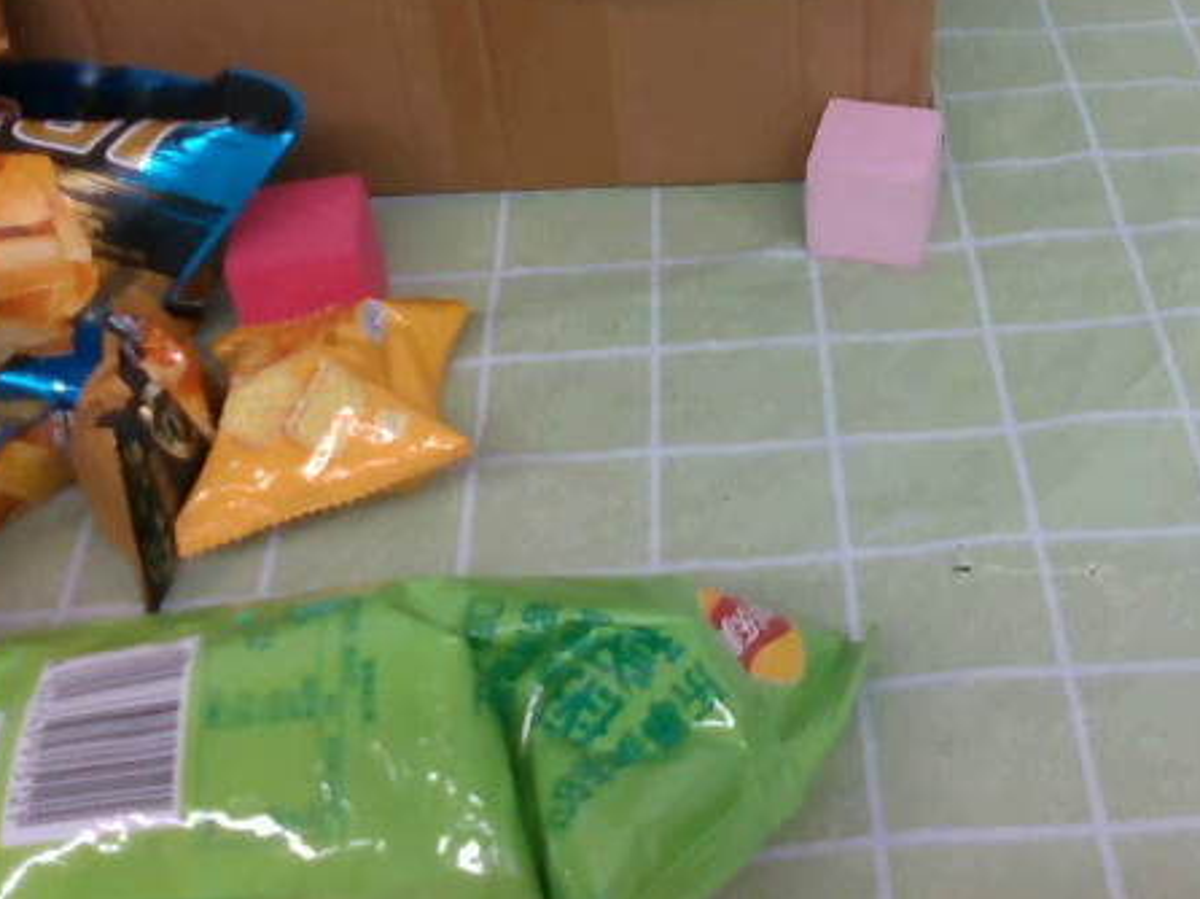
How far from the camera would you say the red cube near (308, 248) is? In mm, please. about 466 mm
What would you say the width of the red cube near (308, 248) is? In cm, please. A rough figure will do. about 4 cm
